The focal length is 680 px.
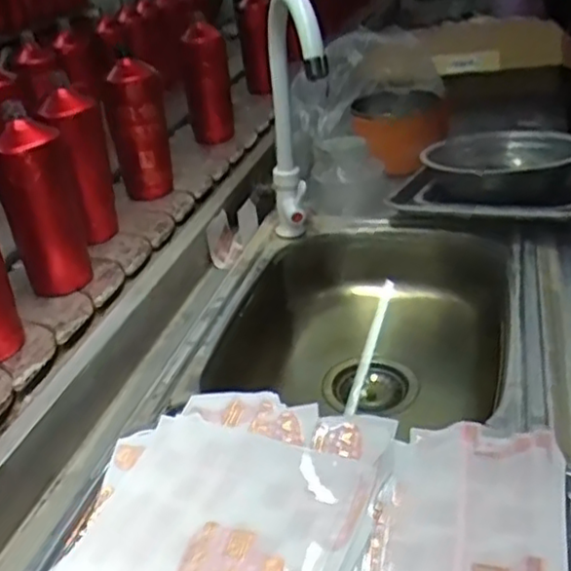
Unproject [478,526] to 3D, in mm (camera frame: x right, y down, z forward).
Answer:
(136, 170, 475)

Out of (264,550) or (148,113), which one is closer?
(264,550)

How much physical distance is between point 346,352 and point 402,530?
1.269 ft

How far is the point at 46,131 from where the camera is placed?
72.9cm

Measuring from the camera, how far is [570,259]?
0.789 meters

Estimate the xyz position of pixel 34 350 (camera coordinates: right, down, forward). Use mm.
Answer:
(-258, 66, 681)

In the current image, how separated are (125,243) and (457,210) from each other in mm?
429

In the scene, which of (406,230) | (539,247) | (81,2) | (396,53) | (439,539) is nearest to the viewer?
(439,539)

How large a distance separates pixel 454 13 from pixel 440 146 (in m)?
1.355

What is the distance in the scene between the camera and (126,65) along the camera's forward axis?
3.111 feet

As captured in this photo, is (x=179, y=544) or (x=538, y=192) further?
(x=538, y=192)

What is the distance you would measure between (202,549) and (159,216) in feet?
1.908

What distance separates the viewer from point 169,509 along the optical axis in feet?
1.680

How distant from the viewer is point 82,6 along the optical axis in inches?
92.94

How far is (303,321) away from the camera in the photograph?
2.832 feet

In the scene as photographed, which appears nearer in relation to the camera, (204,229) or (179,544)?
(179,544)

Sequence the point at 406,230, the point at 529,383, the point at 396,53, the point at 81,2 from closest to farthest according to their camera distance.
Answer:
the point at 529,383 → the point at 406,230 → the point at 396,53 → the point at 81,2

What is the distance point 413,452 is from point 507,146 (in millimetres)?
614

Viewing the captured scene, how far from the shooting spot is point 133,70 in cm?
94.3

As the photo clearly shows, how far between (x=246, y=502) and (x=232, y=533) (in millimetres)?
40

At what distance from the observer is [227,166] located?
3.638ft

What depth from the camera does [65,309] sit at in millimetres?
748

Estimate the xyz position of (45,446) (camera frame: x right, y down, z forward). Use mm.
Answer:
(-219, 147, 599)
